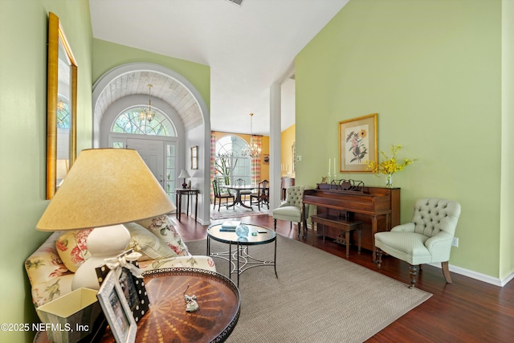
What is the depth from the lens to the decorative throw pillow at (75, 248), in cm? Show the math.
Opposite edges: (73, 230), (73, 272)
Real size across the line of sight ≈ 24.3 cm
Size in pixels = 272 - 230 = 42 px
Focal length ≈ 230 px
Depth = focal length × real size / size in pixels = 230 × 24.3 / 42 = 133.1 cm
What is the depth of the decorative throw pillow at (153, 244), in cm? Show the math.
Opposite edges: (125, 224), (167, 258)
Real size across the line of sight ≈ 39.9 cm
Size in pixels = √((167 - 125)² + (258 - 224)²) = 54 px
Depth = focal length × real size / size in pixels = 230 × 39.9 / 54 = 169.9 cm
